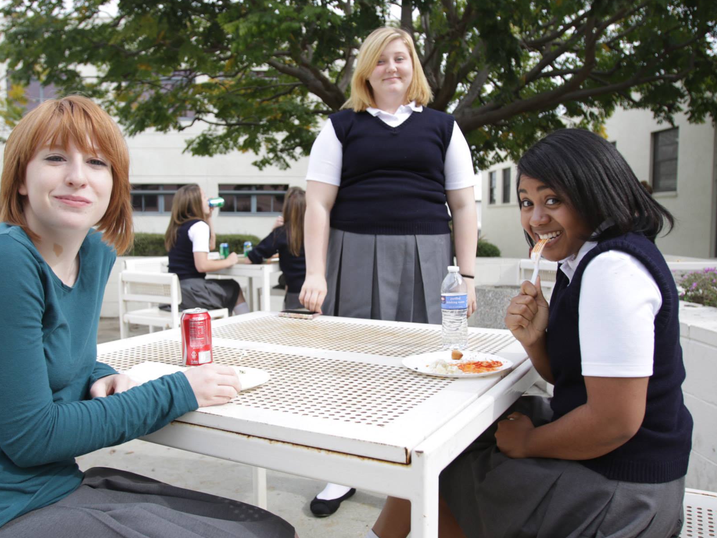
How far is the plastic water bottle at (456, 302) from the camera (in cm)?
183.7
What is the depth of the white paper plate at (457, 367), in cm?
164.5
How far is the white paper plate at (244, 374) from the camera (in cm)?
158.1
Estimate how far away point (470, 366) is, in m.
1.565
